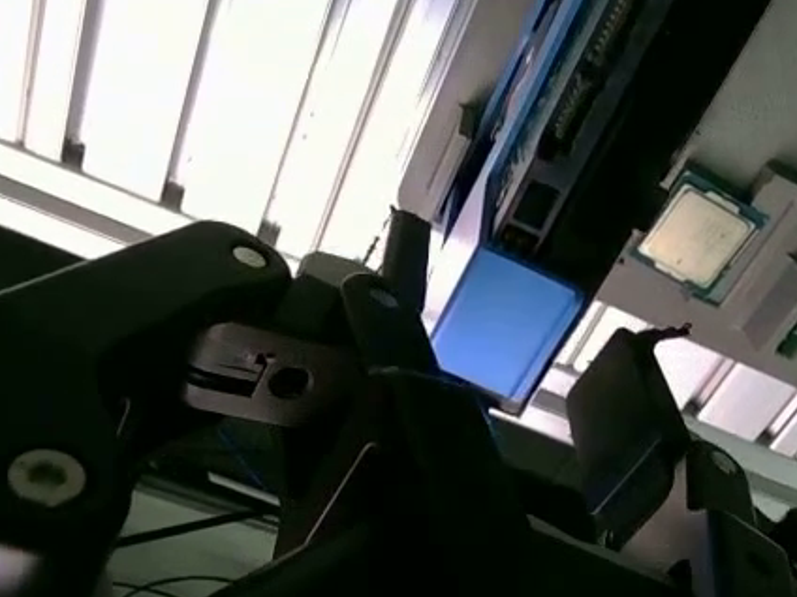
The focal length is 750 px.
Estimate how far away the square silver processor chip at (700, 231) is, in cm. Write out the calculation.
True size ≈ 3.3 cm
Edge pixels: (671, 275), (723, 199)
Size in the image = √((723 − 671)² + (275 − 199)²) = 92 px
Depth = focal length × true size / size in the image = 750 × 3.3 / 92 = 26.9 cm
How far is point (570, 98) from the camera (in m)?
0.125
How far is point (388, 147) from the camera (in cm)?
27.8
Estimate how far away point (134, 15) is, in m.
0.258
